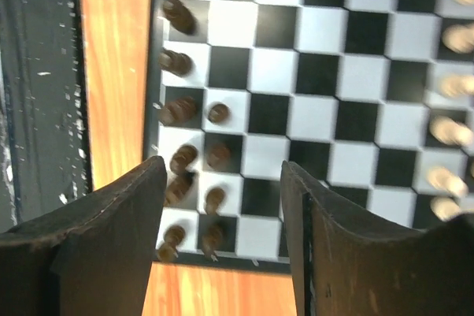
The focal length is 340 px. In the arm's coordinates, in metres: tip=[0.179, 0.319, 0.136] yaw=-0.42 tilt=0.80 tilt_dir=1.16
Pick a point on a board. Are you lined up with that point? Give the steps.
Board: at (323, 12)
Where the gripper would land if lowered vertically: (231, 138)
Gap right in the image ≈ 0.067 m
Gap up in the image ≈ 0.091 m
Image right, in the arm's axes = (cos(yaw), sin(yaw)) = (cos(-0.42), sin(-0.42)) = (0.913, -0.408)
Image up, in the arm's axes = (-sin(yaw), cos(yaw)) = (0.408, 0.913)
Move = gap right * image right + gap up * image up = 0.067 * (0.913, -0.408) + 0.091 * (0.408, 0.913) = (0.098, 0.056) m
Target = tip + move = (0.179, 0.319) + (0.098, 0.056) = (0.277, 0.375) m
Distance to move = sqrt(0.098^2 + 0.056^2) = 0.113 m
Lined up (within 0.02 m)? 0.113 >= 0.02, so no
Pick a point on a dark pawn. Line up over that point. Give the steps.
Dark pawn: at (176, 113)
Where the gripper would land if lowered vertically: (231, 138)
Gap right in the image ≈ -0.030 m
Gap up in the image ≈ 0.021 m
Image right, in the arm's axes = (cos(yaw), sin(yaw)) = (cos(-0.42), sin(-0.42)) = (0.913, -0.408)
Image up, in the arm's axes = (-sin(yaw), cos(yaw)) = (0.408, 0.913)
Move = gap right * image right + gap up * image up = -0.030 * (0.913, -0.408) + 0.021 * (0.408, 0.913) = (-0.019, 0.031) m
Target = tip + move = (0.179, 0.319) + (-0.019, 0.031) = (0.160, 0.350) m
Distance to move = sqrt((-0.019)^2 + 0.031^2) = 0.036 m
Lined up already (within 0.02 m)? 0.036 >= 0.02, so no
